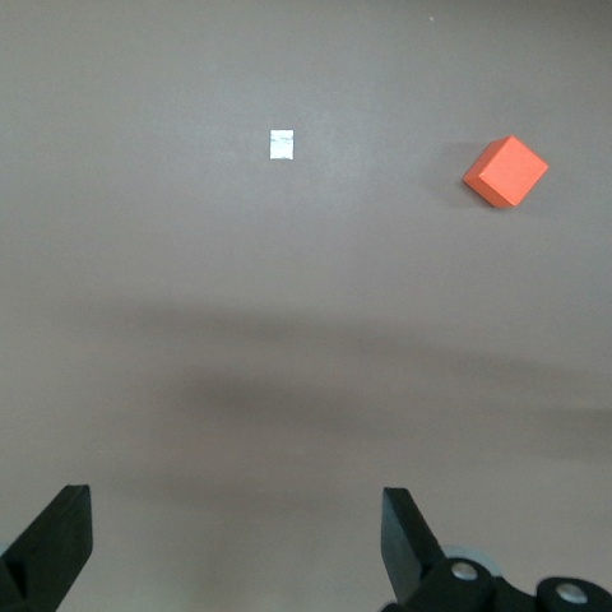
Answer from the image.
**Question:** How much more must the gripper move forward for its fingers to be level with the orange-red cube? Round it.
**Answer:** ~13 in.

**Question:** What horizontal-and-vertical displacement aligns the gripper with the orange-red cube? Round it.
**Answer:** 9 in to the right; 7 in up.

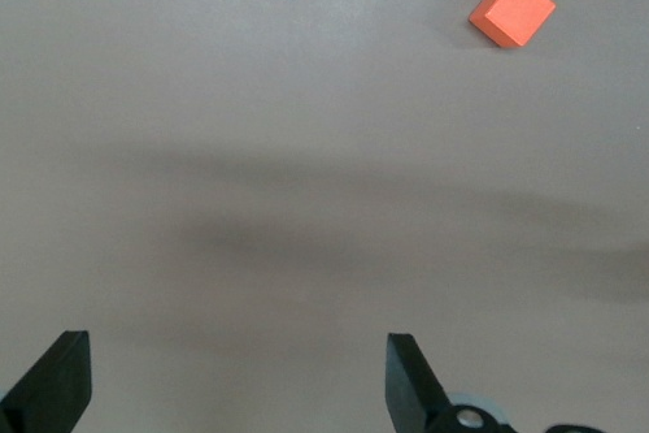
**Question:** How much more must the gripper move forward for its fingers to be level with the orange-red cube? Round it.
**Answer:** ~13 in.

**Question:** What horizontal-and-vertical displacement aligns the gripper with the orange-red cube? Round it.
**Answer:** 9 in to the right; 7 in up.

